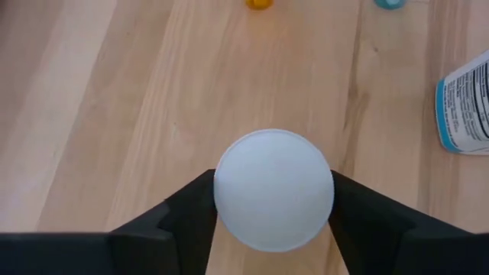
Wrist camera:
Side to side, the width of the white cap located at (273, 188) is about 4.3 cm.
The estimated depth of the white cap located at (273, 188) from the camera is 8.8 cm.
